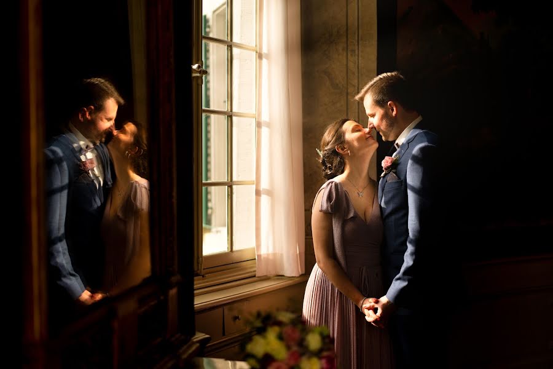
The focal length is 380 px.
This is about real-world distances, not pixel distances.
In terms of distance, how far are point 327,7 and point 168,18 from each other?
5.43 ft

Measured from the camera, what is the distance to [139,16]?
116 cm

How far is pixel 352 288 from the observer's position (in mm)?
1821

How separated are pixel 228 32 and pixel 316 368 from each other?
6.63ft

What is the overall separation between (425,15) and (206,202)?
1991mm

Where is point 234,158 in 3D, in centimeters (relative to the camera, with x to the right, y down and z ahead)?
(-27, -16, 246)

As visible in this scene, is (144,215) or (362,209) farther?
(362,209)

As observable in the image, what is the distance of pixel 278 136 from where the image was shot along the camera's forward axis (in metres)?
2.39

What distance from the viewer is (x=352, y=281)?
1.85m

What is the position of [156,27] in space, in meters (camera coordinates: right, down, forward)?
(-0.38, -0.50, 1.22)

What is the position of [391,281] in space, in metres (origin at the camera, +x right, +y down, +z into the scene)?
(0.55, 0.47, 1.84)

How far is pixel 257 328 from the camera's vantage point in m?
1.11

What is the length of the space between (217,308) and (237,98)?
127cm

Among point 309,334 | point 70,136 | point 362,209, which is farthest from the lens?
point 362,209

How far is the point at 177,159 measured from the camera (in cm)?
133

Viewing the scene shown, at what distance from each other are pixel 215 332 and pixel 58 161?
155 cm

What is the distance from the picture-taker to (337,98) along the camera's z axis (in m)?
2.56

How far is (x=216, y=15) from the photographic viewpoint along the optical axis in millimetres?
2502

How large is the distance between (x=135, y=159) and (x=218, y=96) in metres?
1.36

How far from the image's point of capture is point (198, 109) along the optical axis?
2127 millimetres

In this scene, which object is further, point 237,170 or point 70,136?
point 237,170

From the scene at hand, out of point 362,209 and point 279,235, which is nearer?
point 362,209

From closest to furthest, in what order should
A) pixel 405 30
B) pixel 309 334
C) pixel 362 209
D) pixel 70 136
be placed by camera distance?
pixel 70 136 → pixel 309 334 → pixel 362 209 → pixel 405 30
